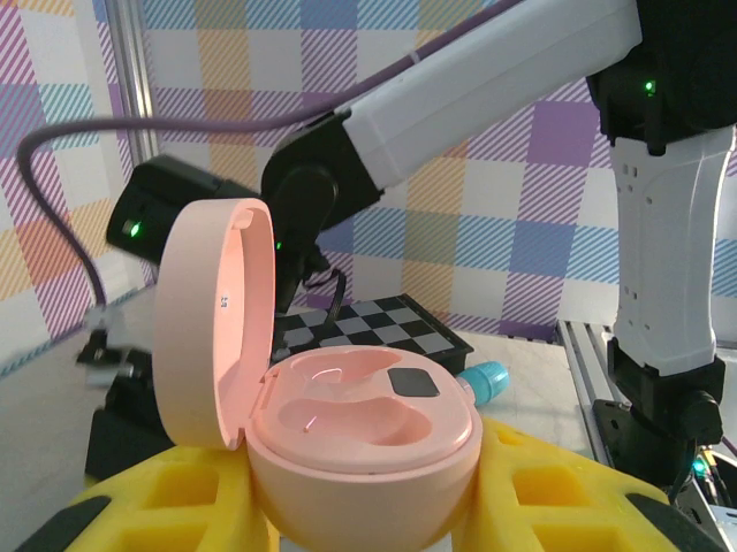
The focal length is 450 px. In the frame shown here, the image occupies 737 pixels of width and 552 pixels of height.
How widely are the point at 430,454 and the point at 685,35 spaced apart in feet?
0.95

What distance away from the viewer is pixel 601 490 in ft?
0.20

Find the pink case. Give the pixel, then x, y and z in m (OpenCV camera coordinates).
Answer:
(365, 428), at (0.001, 0.023, 0.070)

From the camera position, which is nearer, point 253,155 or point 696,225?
point 696,225

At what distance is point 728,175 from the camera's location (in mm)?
606

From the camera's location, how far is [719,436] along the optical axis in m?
0.38

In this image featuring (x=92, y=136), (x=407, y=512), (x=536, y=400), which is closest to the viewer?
(x=407, y=512)

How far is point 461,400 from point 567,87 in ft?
2.20

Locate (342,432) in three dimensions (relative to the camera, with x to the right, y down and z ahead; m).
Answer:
(-0.003, 0.024, 0.070)

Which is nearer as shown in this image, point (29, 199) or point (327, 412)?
point (327, 412)

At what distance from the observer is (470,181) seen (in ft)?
2.30

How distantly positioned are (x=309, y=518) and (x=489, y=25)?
27.6 centimetres

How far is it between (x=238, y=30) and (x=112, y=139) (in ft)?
0.91

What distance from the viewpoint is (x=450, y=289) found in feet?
2.54

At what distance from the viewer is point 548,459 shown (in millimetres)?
69

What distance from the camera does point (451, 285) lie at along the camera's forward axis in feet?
2.53

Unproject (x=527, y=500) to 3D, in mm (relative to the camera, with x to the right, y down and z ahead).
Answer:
(25, 34, 68)

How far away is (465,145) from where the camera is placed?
68.2cm
